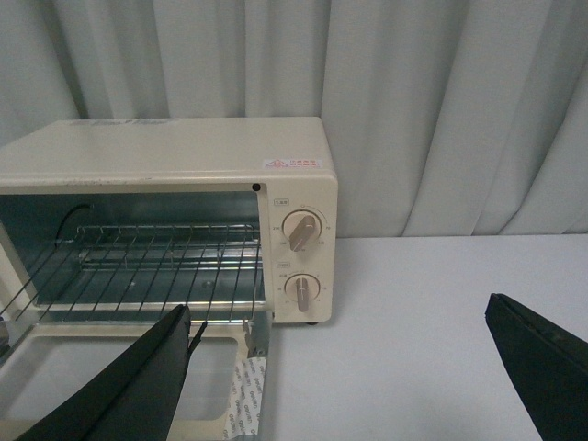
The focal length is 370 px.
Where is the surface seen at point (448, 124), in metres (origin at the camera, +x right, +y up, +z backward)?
(0.199, 0.130, -0.469)

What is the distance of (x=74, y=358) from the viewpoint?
1.302 ft

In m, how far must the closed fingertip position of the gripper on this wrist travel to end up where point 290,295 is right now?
0.289

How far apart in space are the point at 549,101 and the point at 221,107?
0.428m

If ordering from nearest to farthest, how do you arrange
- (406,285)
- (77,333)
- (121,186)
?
(121,186)
(77,333)
(406,285)

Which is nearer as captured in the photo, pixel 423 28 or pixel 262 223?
pixel 262 223

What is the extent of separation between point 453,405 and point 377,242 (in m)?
0.285

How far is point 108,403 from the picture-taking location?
6.5cm

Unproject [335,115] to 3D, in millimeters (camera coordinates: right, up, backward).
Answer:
(54, 143, -476)

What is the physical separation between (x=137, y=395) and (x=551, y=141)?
60.1 cm

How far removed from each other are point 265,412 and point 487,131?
42.8 centimetres

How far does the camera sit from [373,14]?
40.7cm

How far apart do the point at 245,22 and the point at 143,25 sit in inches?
4.87

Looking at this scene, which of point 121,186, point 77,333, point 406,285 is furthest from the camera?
point 406,285

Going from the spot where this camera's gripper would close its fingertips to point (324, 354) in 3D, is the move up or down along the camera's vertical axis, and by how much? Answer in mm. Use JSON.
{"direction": "down", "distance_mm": 121}

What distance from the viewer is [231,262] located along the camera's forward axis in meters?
0.480

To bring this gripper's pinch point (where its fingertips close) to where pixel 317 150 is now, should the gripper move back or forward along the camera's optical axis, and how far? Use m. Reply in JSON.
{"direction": "forward", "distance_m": 0.271}

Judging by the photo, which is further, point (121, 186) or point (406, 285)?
point (406, 285)

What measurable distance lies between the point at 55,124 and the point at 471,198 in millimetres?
585

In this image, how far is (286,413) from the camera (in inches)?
13.63

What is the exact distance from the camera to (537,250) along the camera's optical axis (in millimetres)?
574

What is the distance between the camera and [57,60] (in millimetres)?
451

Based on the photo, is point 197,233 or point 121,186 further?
point 197,233

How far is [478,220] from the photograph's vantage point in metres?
0.586

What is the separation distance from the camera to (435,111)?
1.596ft

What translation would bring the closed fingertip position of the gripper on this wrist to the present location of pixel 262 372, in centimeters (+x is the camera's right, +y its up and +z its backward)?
(-4.0, -12.3, -25.9)

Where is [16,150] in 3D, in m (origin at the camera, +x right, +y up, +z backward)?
(-0.293, 0.079, -0.382)
